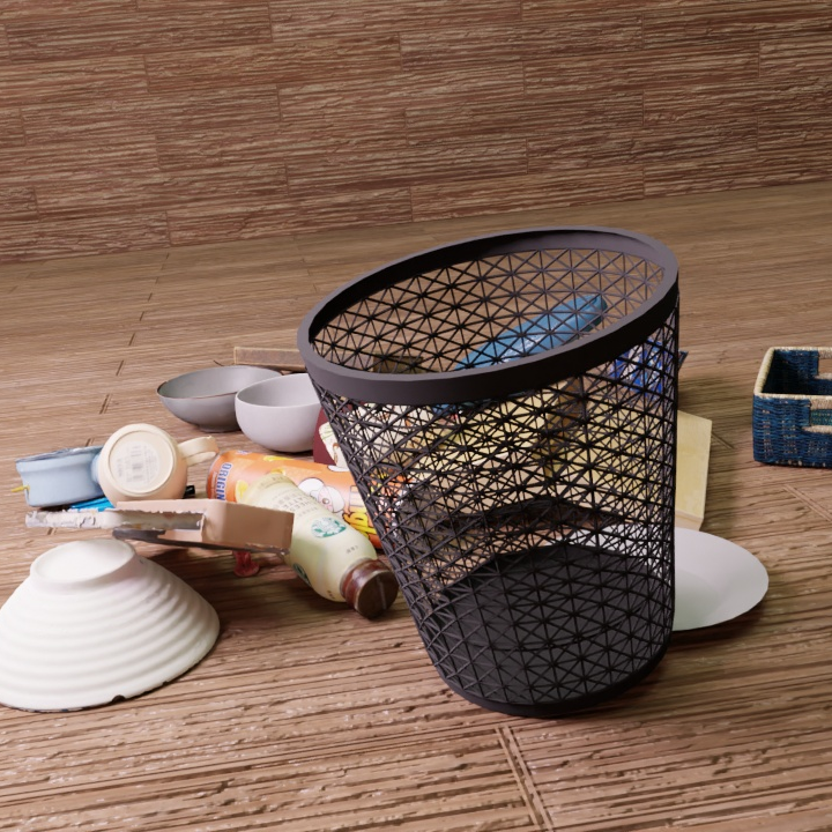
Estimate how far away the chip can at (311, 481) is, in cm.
93.2
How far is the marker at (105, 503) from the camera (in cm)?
103.5
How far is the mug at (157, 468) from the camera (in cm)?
96.5
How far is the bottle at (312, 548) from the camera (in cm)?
83.1
